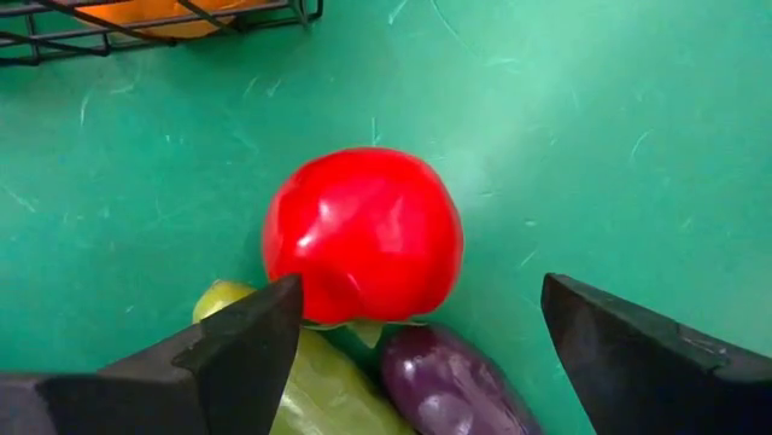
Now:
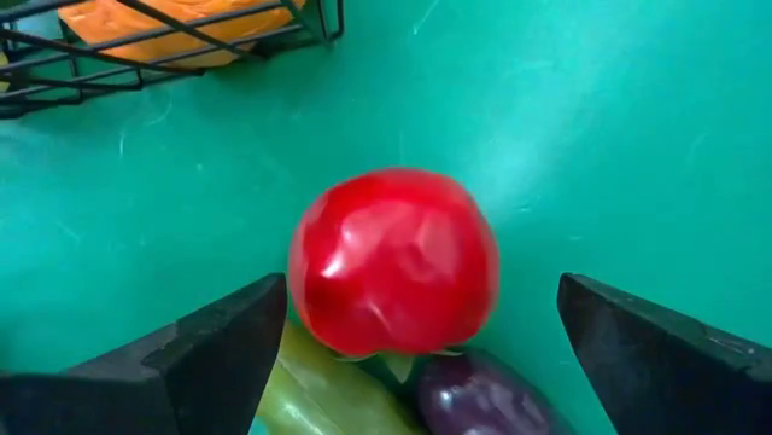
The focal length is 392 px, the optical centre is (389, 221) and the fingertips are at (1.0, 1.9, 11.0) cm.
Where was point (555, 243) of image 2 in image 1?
[513, 227]
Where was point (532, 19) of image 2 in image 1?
[501, 18]
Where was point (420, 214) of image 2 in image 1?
[394, 190]
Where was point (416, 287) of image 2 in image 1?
[387, 261]
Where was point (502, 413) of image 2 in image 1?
[460, 381]
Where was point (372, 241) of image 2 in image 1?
[347, 216]
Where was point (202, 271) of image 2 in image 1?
[168, 244]
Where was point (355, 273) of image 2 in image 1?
[329, 246]
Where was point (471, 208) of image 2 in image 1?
[440, 189]
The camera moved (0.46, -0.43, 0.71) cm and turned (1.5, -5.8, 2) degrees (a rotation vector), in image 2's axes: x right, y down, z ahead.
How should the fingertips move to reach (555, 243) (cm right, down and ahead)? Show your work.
In image 1: (513, 227)
Lens distortion: small
Without the rotation = (513, 227) rotated by (-1.5, 5.8, -2) degrees = (559, 232)
Disparity in y = 232 - 243 = -11 px
Pixels from centre = 232 - 221 = 11 px
Depth = (focal length * move down - pixels from centre * move ahead) / disparity = (392 * (-0.43) - 11 * 0.71) / (-11) = (-168.56 - 7.81) / (-11) = -176.37 / (-11) = 16.0 cm
Right of the camera = (x - centre x) * depth / focal length = (555 - 389) * 16.0 / 392 = 6.8 cm
Down from the camera = (y - centre y) * depth / focal length = (243 - 221) * 16.0 / 392 = 0.9 cm
Offset = (right, down, depth) - fingertips = (6.8, 0.9, 16.0) - (1.0, 1.9, 11.0) = (5.8, -1.0, 5.0) cm
Between the fingers? no
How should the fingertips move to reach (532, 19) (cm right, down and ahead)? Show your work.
In image 1: (501, 18)
Lens distortion: small
Without the rotation = (501, 18) rotated by (-1.5, 5.8, -2) degrees = (536, 20)
Disparity in x = 536 - 532 = 4 px, too small to triangulate
Estimated depth: about 16.3 cm
Right of the camera = (x - centre x) * depth / focal length = (532 - 389) * 16.3 / 392 = 5.9 cm
Down from the camera = (y - centre y) * depth / focal length = (19 - 221) * 16.3 / 392 = -8.4 cm
Offset = (right, down, depth) - fingertips = (5.9, -8.4, 16.3) - (1.0, 1.9, 11.0) = (4.9, -10.3, 5.3) cm
Between the fingers? no
